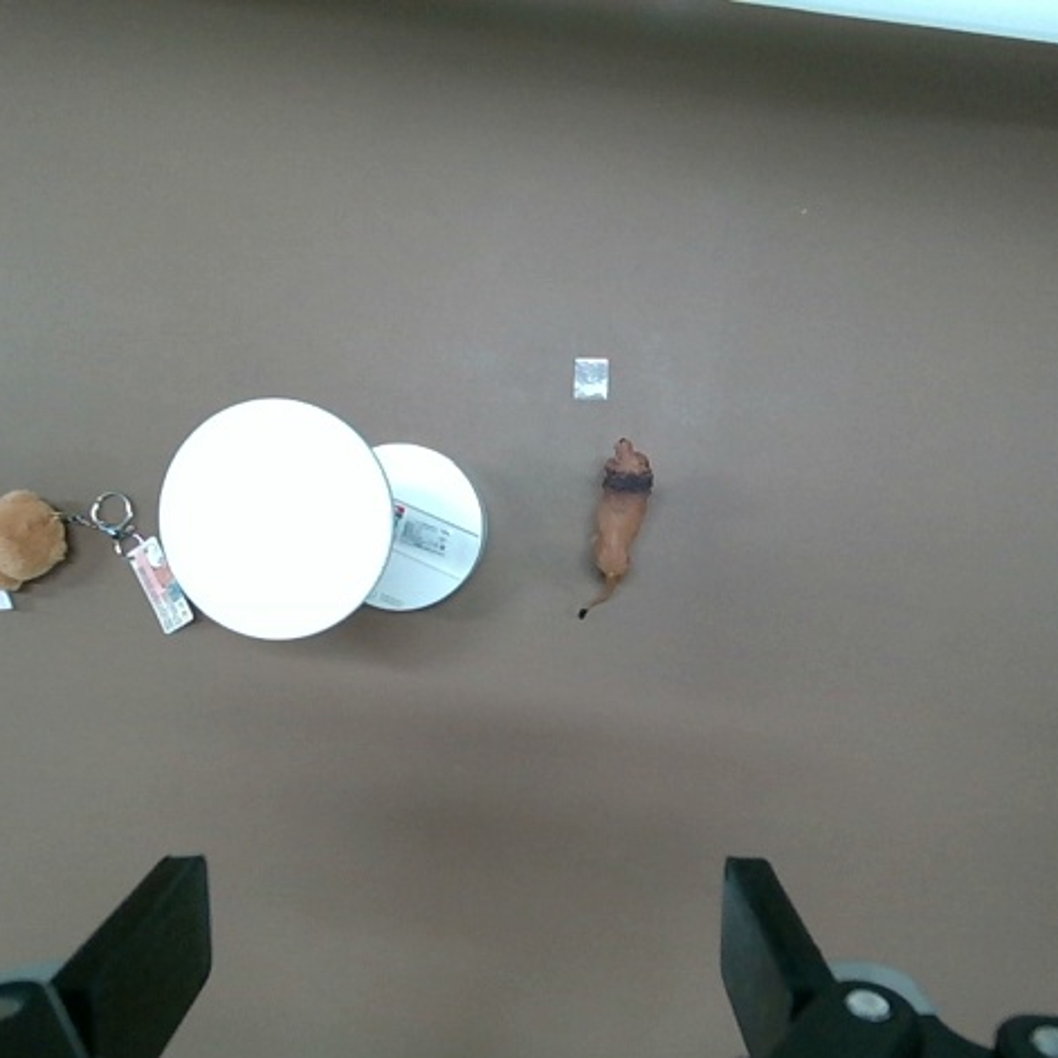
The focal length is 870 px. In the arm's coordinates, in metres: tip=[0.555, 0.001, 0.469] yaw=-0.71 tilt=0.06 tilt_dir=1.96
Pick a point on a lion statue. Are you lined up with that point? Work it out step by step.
Lion statue: at (623, 524)
Where the gripper would land: (545, 593)
Gap right in the image ≈ 0.055 m
Gap up in the image ≈ 0.051 m
Image right, in the arm's axes = (cos(yaw), sin(yaw)) = (cos(-0.71), sin(-0.71)) = (0.758, -0.652)
Image up, in the arm's axes = (-sin(yaw), cos(yaw)) = (0.652, 0.758)
Move = gap right × image right + gap up × image up = 0.055 × (0.758, -0.652) + 0.051 × (0.652, 0.758) = (0.075, 0.003) m
Target = tip + move = (0.555, 0.001) + (0.075, 0.003) = (0.630, 0.004) m
Distance to move = √(0.075² + 0.003²) = 0.075 m
Lined up (within 0.02 m)? 0.075 ≥ 0.02, so no
